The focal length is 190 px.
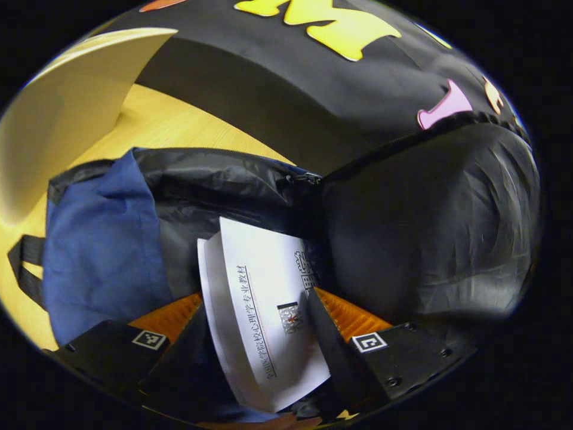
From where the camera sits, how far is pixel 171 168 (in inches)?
5.07

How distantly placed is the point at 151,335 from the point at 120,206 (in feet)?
0.366

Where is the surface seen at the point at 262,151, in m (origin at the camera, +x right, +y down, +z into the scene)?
(-0.054, -0.172, 0.423)

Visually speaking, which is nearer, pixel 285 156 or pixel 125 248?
pixel 125 248

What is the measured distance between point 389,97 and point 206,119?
0.448 m

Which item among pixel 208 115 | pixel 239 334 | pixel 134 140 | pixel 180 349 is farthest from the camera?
pixel 208 115

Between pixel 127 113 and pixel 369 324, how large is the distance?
0.448 meters

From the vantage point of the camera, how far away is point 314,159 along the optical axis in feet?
1.563

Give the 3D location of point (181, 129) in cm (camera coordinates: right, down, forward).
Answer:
(-18.5, -18.1, 27.3)

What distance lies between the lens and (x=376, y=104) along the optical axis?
0.344 metres

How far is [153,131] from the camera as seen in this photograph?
223 mm

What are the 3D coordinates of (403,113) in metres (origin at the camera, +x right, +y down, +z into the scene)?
(0.305, -0.288, 0.341)

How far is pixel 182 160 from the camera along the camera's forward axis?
13.5 centimetres

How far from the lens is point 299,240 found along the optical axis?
0.564 ft

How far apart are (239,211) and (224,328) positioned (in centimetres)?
11.7

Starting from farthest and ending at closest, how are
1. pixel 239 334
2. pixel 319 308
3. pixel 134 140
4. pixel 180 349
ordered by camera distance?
pixel 134 140
pixel 319 308
pixel 239 334
pixel 180 349

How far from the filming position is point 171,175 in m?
0.129

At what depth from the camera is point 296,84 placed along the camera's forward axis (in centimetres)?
32.1

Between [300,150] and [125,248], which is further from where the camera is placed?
[300,150]

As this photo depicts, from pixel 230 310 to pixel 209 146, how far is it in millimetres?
310

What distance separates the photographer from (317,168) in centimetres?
50.1

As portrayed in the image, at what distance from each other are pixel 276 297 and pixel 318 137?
1.383ft

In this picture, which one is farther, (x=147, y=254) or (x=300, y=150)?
(x=300, y=150)
